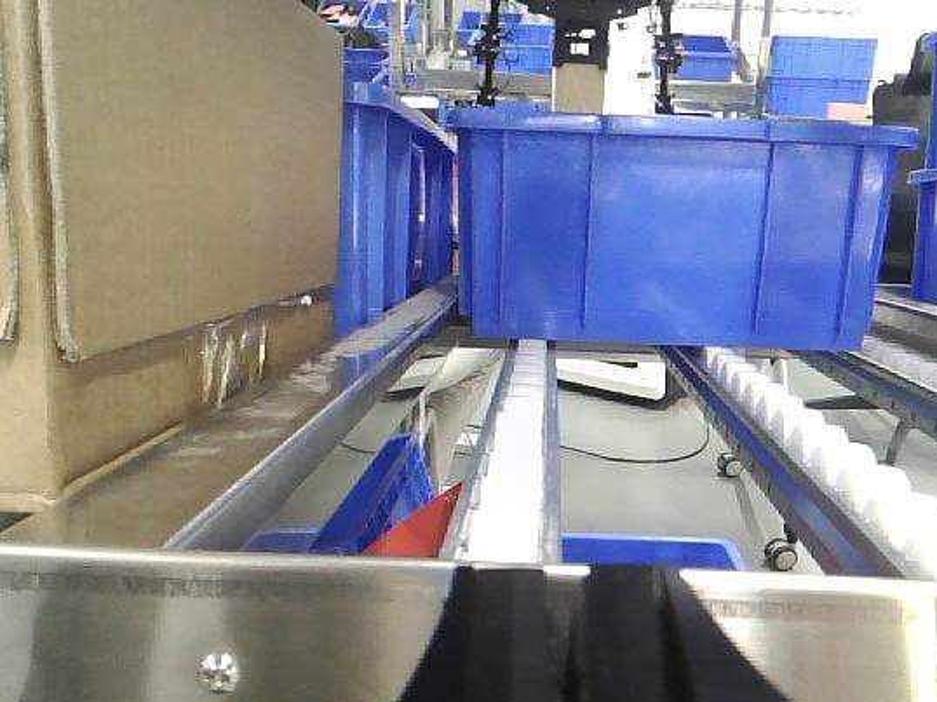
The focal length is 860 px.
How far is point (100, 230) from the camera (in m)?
0.277
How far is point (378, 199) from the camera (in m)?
0.712
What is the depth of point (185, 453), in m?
0.318
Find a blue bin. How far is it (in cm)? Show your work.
Position in the image: (659, 230)
Endpoints: (461, 222), (882, 239)
Size in the image = sqrt((882 - 461)^2 + (239 - 222)^2) = 421 px
Actual size ≈ 33.2 cm
Depth = focal length * actual size / size in the image = 860 * 33.2 / 421 = 67.8 cm
